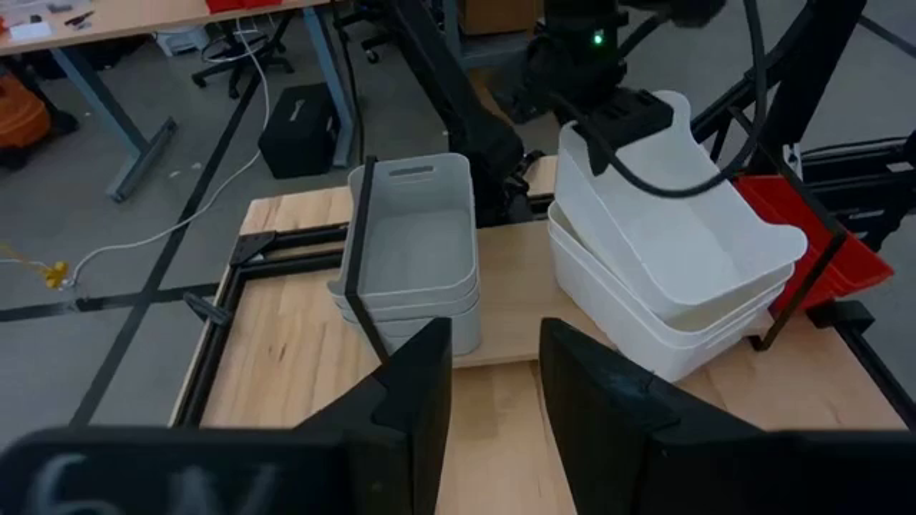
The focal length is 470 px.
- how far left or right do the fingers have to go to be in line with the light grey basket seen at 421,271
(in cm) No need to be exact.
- 6 centimeters left.
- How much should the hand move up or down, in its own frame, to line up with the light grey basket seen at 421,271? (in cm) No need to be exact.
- 13 centimeters down.
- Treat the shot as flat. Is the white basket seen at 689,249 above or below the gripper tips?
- Above.
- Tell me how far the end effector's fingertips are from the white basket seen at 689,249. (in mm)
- 365 millimeters.
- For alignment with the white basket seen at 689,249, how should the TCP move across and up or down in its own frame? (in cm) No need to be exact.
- 19 centimeters right and 8 centimeters down.
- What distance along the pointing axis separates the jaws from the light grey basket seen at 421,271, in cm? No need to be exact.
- 39 centimeters.
